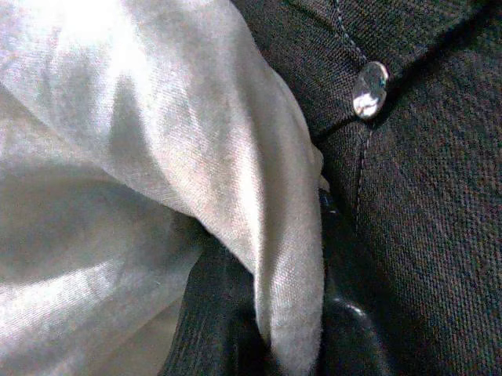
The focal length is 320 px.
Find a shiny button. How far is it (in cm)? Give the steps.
Position in the image: (369, 88)
Endpoints: (365, 120), (375, 61)
Size in the image = sqrt((375 - 365)^2 + (120 - 61)^2) = 60 px
Real size: about 1.4 cm
Depth = focal length * real size / size in the image = 320 * 1.4 / 60 = 7.5 cm
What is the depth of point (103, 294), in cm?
7.3
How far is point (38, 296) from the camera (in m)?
0.071
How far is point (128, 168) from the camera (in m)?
0.061
